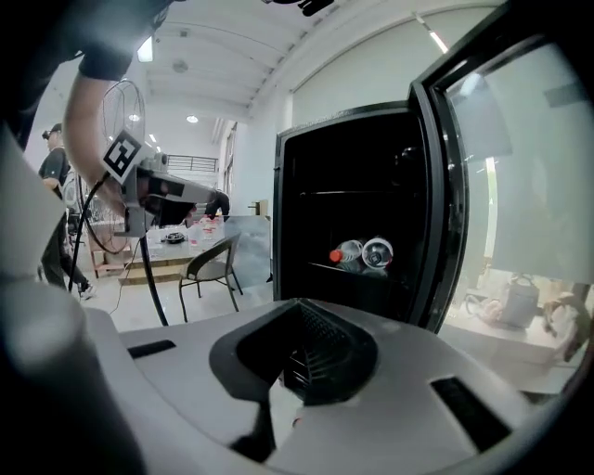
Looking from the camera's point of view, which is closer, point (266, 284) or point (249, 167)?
point (266, 284)

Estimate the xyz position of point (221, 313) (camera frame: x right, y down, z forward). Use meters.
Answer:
(-0.666, 0.709, 1.031)

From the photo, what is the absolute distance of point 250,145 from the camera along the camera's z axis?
7.673 ft

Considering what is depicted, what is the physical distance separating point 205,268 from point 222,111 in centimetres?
297.8

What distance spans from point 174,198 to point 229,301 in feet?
4.559

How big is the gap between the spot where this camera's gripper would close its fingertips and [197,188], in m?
0.208

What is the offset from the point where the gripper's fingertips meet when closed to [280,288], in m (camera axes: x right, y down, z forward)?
(-0.044, 0.115, 0.294)

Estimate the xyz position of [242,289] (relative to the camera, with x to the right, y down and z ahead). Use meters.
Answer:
(-0.636, 0.670, 1.487)

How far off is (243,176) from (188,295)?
2.311m

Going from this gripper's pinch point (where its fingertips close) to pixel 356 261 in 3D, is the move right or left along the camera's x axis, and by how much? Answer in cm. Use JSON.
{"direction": "right", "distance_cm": 18.7}

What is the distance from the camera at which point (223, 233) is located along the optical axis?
4.532 ft

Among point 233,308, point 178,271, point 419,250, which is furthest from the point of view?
point 178,271

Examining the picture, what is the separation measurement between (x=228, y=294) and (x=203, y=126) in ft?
28.179

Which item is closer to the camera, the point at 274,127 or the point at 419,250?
the point at 419,250

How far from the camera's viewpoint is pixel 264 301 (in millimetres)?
1306

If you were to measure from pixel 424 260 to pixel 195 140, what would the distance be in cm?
891.0

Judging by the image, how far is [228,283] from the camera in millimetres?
983

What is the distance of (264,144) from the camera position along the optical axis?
1.840 m

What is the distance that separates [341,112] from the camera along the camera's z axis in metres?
0.259

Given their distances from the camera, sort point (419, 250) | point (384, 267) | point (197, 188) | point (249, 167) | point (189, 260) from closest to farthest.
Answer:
point (197, 188)
point (419, 250)
point (384, 267)
point (189, 260)
point (249, 167)

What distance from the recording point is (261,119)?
1.937 metres

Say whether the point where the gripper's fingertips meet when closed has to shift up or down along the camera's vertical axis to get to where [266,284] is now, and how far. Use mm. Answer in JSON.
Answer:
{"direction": "down", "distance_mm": 611}

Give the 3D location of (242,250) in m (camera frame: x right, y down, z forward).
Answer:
(-0.615, 0.200, 1.495)

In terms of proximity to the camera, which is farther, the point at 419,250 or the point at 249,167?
the point at 249,167

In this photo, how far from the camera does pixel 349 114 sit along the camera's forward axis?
24.7 centimetres

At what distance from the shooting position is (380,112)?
0.683ft

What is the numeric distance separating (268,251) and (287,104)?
6.979ft
